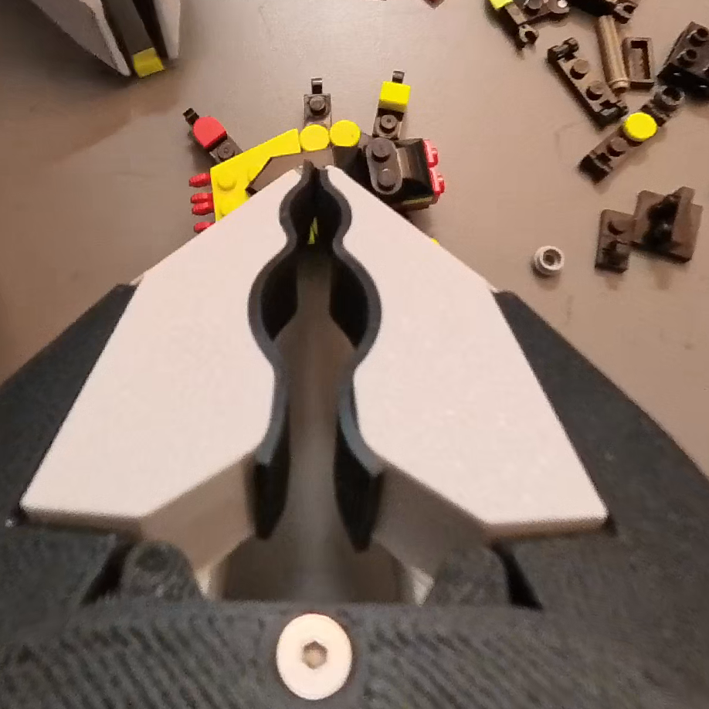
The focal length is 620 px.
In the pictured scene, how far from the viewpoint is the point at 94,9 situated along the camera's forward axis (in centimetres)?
14.9

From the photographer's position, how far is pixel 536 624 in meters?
0.06

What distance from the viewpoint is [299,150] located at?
153 millimetres

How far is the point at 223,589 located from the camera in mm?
163

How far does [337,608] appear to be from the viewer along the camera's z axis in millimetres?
59

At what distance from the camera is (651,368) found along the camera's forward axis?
0.17 metres

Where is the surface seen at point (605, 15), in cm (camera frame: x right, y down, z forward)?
(7.6, -10.4, 17.6)

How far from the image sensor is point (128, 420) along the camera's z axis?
0.249 feet

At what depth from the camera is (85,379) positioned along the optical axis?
8.0 centimetres

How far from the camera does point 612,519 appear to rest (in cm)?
7.1

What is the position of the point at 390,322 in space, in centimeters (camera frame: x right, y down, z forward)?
(0.5, -0.6, 9.0)

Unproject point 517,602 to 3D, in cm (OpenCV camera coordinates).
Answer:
(1.5, 2.2, 6.6)
